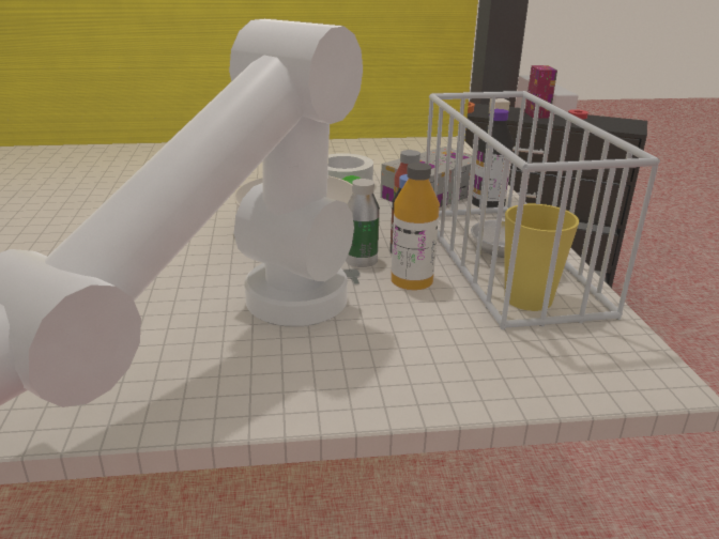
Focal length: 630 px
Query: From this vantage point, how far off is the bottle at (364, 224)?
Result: 0.866 metres
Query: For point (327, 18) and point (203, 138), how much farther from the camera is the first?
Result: 0.778 metres
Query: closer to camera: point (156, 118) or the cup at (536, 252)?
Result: the cup at (536, 252)
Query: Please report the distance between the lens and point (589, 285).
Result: 0.752 metres
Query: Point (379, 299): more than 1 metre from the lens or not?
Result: no
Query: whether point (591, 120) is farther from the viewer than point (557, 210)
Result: yes
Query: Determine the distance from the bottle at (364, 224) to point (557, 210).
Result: 0.251 metres
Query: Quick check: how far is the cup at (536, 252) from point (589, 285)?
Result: 0.072 metres
